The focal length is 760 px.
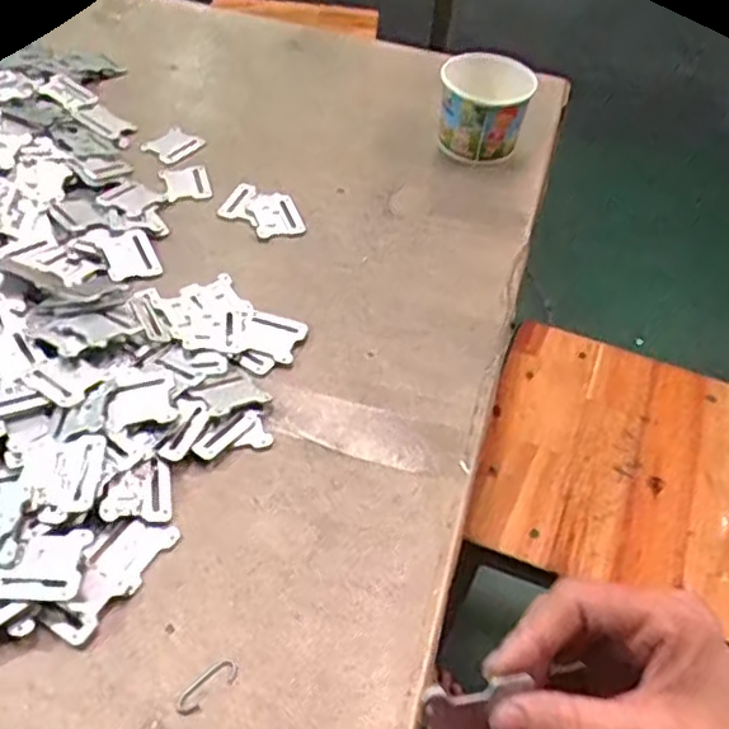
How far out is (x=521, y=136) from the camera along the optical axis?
2.473ft

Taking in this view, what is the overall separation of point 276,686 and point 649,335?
5.985 ft

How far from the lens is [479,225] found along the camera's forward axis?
70.8cm

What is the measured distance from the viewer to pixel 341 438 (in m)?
0.538

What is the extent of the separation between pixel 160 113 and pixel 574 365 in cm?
50.6

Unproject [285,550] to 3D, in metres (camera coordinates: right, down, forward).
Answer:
(-0.050, 0.117, 0.478)

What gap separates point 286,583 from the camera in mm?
464

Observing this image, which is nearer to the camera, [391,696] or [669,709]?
[669,709]

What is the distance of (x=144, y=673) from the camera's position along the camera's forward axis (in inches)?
16.71

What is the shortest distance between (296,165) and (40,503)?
0.413 m

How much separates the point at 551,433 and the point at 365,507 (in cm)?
30.8

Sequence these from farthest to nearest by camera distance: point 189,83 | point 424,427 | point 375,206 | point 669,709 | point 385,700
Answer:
1. point 189,83
2. point 375,206
3. point 424,427
4. point 385,700
5. point 669,709

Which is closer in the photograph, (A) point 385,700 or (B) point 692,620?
(B) point 692,620

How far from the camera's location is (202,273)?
0.638 meters

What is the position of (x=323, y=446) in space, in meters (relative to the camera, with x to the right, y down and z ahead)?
(-0.029, 0.057, 0.534)

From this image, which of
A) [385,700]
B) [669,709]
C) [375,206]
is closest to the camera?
[669,709]

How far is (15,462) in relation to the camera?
0.484 metres

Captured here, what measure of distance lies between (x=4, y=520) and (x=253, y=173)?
41.5cm

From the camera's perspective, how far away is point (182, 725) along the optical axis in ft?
1.338

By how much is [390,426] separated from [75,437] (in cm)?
21.0

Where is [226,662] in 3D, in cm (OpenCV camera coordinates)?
(-7.8, 16.8, 43.2)

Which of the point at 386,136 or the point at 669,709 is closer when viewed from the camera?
the point at 669,709

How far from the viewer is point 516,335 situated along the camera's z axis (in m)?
0.828
